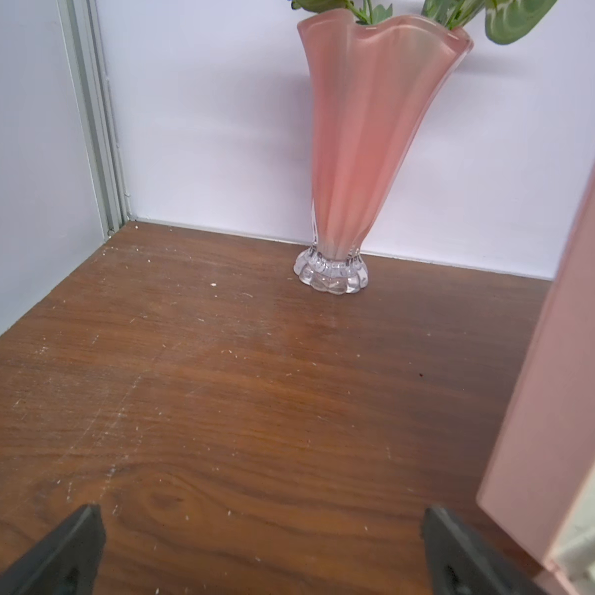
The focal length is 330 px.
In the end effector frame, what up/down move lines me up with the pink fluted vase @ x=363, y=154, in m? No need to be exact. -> 0.07 m up
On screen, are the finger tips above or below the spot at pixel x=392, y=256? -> Below
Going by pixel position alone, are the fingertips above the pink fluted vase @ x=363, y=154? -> No
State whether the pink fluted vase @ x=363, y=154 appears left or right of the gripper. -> Right
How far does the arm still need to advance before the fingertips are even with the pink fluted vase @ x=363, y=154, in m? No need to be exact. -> 0.31 m
